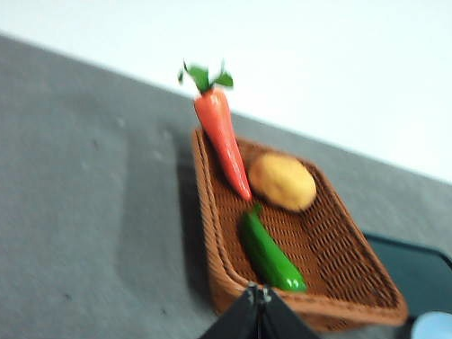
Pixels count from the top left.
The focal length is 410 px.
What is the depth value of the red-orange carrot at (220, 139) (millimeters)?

approx. 491 millimeters

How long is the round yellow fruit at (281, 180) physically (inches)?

approx. 3.7 inches

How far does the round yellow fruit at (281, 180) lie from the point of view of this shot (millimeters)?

approx. 501 millimeters

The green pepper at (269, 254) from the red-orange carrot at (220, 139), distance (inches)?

approx. 6.8 inches

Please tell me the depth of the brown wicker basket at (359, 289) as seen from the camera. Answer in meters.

approx. 0.415 meters

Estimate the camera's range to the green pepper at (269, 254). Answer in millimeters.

approx. 392 millimeters

